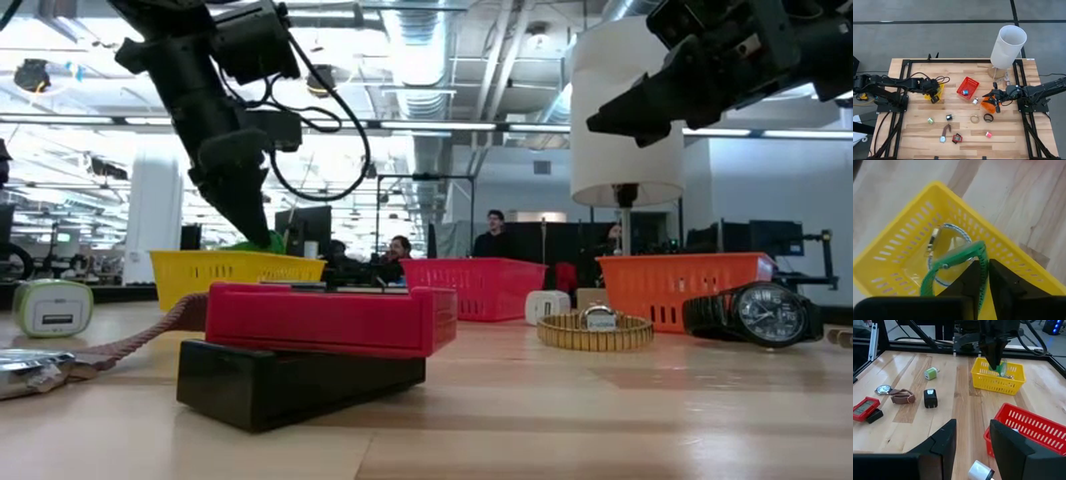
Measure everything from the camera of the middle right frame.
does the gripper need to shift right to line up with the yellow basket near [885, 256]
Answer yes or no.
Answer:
no
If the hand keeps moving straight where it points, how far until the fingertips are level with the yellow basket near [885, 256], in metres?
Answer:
approximately 0.033 m
